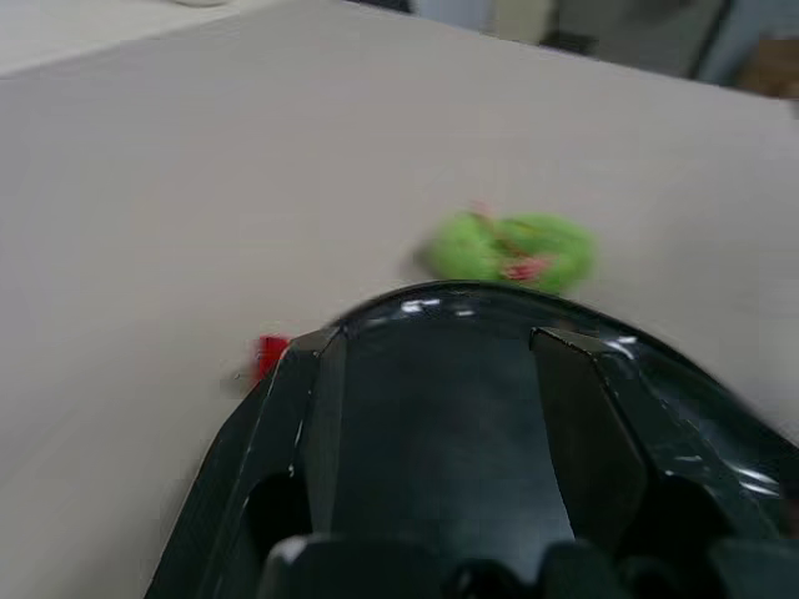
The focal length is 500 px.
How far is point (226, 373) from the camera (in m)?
0.199
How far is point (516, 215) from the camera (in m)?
0.316
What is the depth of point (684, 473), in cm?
6.1
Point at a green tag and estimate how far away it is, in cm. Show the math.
Position in the image: (511, 245)
Endpoints: (430, 238), (594, 260)
Span in the image = sqrt((594 - 430)^2 + (260 - 238)^2) = 165 px
Physical span: about 9.0 cm
Depth = focal length * physical span / span in the image = 500 * 9.0 / 165 = 27.3 cm
